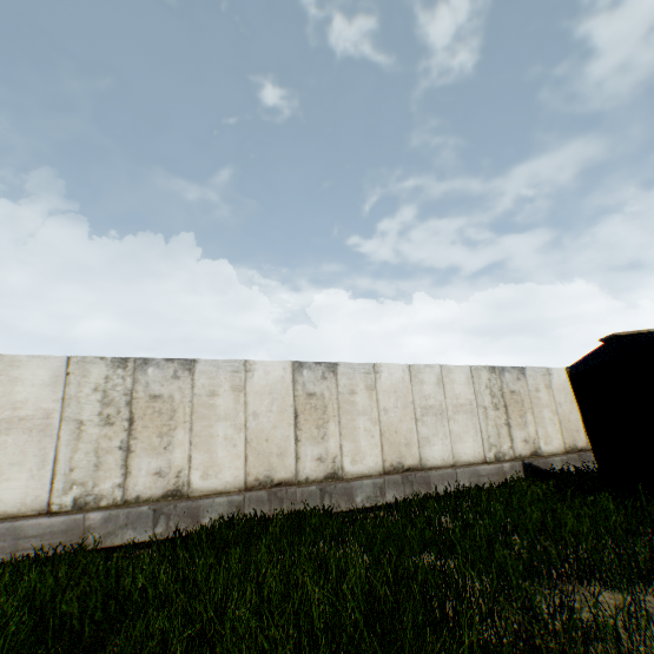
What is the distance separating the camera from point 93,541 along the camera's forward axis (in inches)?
281

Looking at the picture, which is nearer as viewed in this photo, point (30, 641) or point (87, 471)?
point (30, 641)

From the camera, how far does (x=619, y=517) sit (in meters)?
7.42

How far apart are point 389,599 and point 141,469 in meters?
5.58

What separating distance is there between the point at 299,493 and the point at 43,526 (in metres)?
5.02

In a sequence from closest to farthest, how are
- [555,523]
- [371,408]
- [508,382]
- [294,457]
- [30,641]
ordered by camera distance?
[30,641] → [555,523] → [294,457] → [371,408] → [508,382]

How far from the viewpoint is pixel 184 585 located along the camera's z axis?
4.74 m

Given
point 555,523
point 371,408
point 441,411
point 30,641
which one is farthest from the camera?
point 441,411

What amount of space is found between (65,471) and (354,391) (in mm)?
6624

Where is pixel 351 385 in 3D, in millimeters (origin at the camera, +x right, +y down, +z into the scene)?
(674, 1605, 10320)

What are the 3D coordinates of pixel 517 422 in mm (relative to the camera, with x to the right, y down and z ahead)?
(6249, 3127, 12619)

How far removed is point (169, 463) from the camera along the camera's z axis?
800 centimetres

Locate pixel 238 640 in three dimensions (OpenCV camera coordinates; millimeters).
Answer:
(-778, 2762, 3394)

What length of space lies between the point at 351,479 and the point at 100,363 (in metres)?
6.47

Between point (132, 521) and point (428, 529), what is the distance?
5.74 m

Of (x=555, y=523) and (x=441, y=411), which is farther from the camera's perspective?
(x=441, y=411)

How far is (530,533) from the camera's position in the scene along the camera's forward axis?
660cm

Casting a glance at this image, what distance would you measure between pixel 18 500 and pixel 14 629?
11.9 ft

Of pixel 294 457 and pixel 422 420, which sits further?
pixel 422 420

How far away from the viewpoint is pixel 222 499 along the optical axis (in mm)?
8248

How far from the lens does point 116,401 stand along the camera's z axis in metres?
7.85

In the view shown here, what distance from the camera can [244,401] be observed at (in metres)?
8.99

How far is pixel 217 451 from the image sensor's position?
8.47 m
